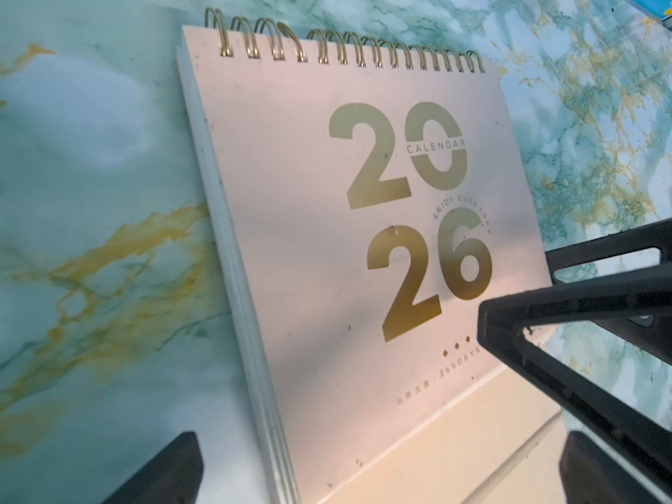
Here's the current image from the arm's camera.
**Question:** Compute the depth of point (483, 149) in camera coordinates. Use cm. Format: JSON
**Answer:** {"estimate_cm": 17.8}

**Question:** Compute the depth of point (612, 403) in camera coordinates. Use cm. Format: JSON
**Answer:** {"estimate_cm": 10.4}

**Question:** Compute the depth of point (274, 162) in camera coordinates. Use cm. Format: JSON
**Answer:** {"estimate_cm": 12.5}

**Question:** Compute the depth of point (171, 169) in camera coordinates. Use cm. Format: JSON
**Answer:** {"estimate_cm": 11.7}

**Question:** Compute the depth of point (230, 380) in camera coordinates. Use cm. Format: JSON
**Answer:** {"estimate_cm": 11.9}

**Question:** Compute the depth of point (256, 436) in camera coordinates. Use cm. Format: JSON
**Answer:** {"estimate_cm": 12.1}

